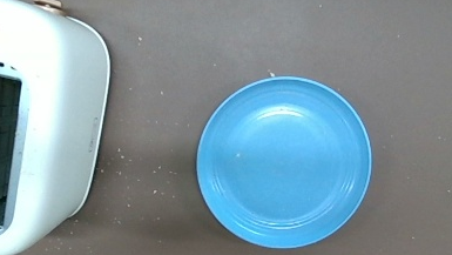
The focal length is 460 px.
If only the right half of the picture were kept, would the toaster be cropped out?
Answer:
Yes
Pulling the toaster to centre it in the picture: is the trailing edge its right or left side?
Answer:
Left
